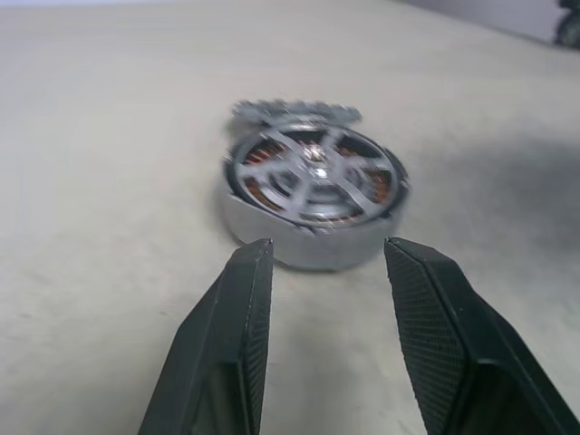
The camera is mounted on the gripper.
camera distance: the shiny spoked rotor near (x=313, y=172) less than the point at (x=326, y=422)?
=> No
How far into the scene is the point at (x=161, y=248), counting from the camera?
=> 15.8 cm
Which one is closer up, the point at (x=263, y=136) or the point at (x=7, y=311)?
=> The point at (x=7, y=311)
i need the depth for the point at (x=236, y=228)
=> 16.3 cm
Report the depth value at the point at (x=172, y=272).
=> 14.9 cm
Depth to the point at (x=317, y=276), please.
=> 15.8 cm
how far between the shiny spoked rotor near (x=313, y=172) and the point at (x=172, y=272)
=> 8.0 cm
